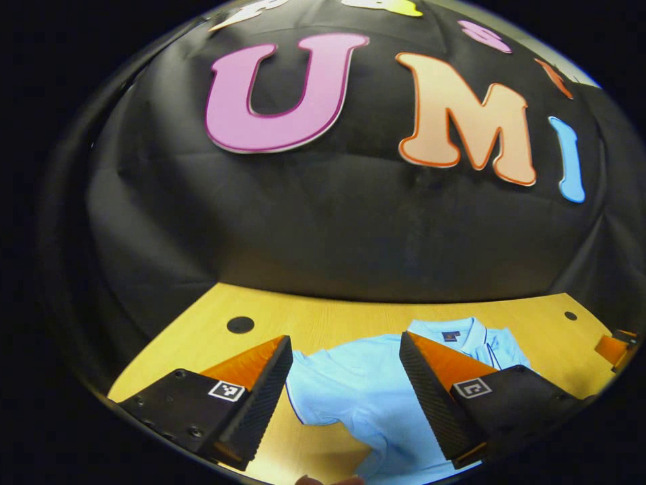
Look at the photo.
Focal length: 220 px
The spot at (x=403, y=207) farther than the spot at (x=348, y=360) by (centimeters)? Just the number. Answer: 6
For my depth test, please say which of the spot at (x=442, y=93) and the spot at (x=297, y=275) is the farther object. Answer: spot at (x=297, y=275)
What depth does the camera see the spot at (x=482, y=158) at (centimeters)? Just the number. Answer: 27
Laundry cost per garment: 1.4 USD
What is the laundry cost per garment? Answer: 1.4 USD
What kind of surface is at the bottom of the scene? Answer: A light wooden tabletop
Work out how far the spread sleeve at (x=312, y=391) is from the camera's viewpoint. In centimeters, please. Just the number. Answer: 22
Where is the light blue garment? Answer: The light blue garment is lying on the table, partly behind the gripper's jaws.
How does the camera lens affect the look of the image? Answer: Wide fisheye distortion with dark corners
